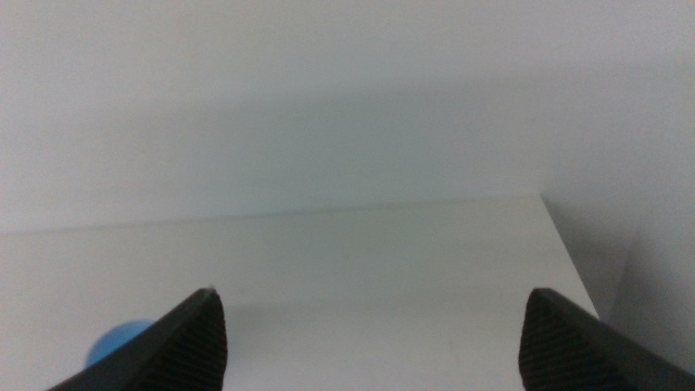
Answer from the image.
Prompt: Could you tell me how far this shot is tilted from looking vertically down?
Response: 55 degrees

